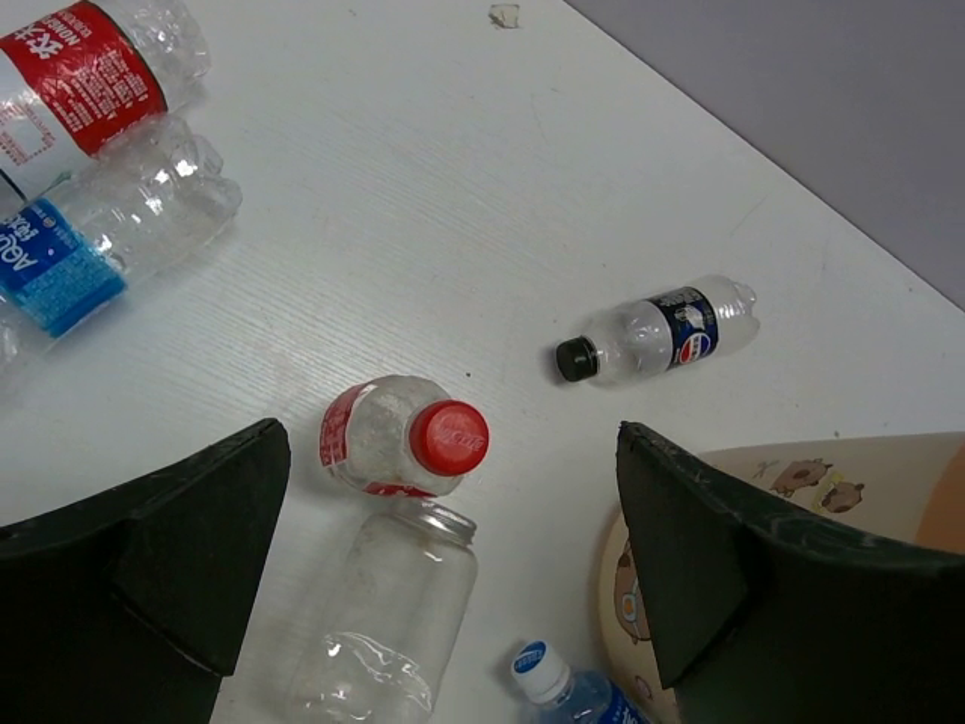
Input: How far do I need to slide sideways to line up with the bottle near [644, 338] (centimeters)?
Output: right 12.4
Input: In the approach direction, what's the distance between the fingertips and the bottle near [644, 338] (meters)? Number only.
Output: 0.195
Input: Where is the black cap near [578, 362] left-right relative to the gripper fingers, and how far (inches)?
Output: right 3.1
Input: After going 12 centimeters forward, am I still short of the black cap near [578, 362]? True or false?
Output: true
